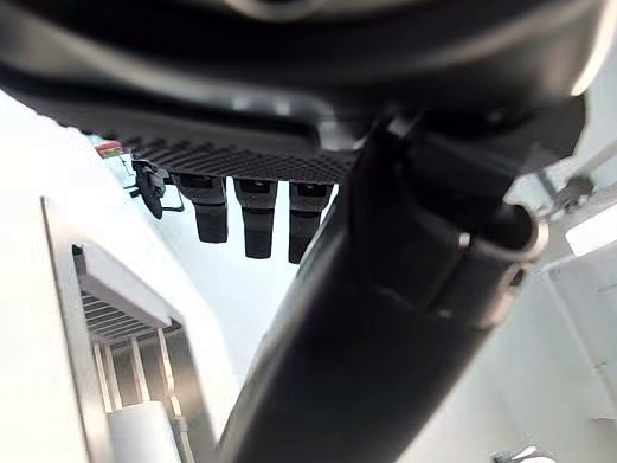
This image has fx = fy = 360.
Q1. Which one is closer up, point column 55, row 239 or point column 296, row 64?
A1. Point column 296, row 64

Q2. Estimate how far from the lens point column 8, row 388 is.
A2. 16.2 centimetres

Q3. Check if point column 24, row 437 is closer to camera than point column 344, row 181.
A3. Nope

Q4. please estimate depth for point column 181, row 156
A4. 7.8 centimetres

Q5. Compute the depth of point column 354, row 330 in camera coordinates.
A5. 6.0 centimetres

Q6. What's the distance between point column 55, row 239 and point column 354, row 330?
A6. 27.4 centimetres

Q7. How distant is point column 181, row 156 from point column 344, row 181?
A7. 3.6 centimetres

